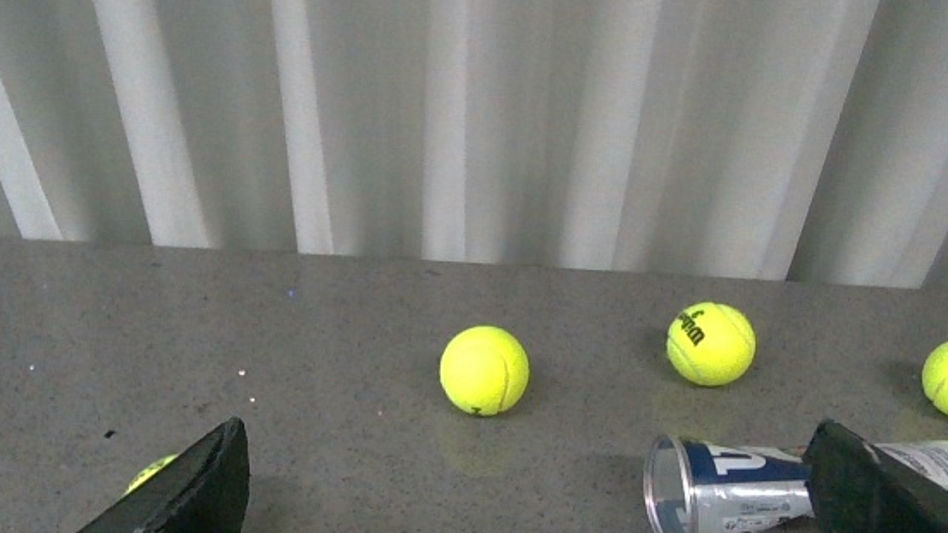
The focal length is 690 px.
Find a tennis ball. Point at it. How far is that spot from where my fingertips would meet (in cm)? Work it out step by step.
Where the fingertips would meet: at (520, 450), depth ≈ 10.2 cm
Tennis ball: at (486, 365), depth ≈ 49.9 cm
Ahead = object depth - fingertip depth = 49.9 - 10.2 = 39.7 cm
Right of the fingertips ≈ 1.0 cm
Down from the fingertips ≈ 2.2 cm
Distance = sqrt(ahead^2 + right^2 + down^2) = sqrt(39.7^2 + 1.0^2 + 2.2^2) = 39.8 cm
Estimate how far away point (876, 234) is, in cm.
70.6
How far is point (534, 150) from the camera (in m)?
0.695
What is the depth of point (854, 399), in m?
0.572
